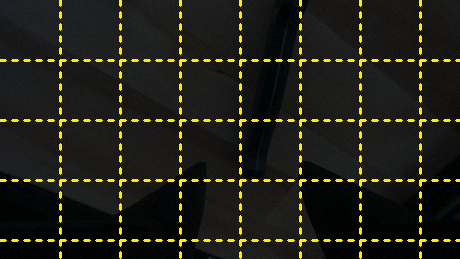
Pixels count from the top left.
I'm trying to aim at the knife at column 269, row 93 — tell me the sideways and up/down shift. right: 0.8 centimetres / up: 2.9 centimetres
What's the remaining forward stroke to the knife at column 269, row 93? 2.9 centimetres
